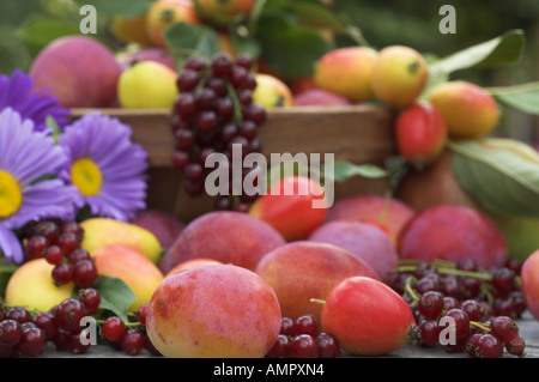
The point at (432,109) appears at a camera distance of 22.1 in.
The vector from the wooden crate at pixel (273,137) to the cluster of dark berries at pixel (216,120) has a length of 1.3 in.
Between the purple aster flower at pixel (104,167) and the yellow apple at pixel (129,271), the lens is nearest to the yellow apple.
